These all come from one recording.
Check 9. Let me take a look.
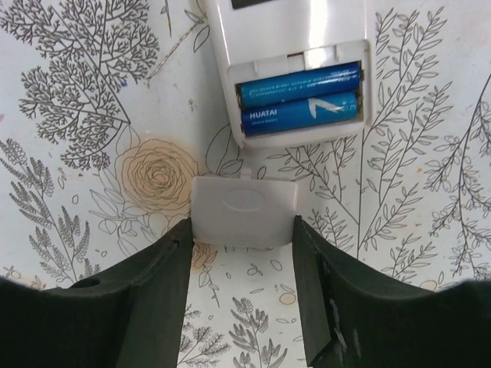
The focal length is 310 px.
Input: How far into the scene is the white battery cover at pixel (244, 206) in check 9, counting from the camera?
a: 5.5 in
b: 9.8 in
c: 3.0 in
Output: a
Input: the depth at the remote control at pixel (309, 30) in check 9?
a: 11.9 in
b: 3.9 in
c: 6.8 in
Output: b
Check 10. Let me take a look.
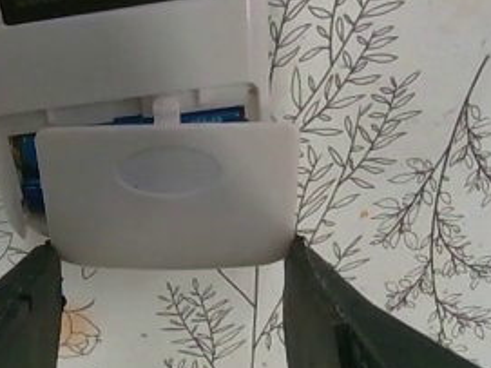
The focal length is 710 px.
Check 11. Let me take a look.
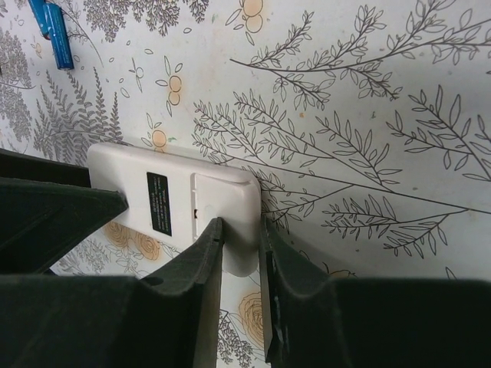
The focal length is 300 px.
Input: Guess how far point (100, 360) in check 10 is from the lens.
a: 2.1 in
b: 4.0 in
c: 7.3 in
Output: c
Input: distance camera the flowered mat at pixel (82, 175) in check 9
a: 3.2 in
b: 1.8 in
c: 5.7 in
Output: c
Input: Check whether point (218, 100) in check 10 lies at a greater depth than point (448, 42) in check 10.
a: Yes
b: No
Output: b
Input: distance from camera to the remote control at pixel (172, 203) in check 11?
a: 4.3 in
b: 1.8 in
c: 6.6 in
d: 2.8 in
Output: c
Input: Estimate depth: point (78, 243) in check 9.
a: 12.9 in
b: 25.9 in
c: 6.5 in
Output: c
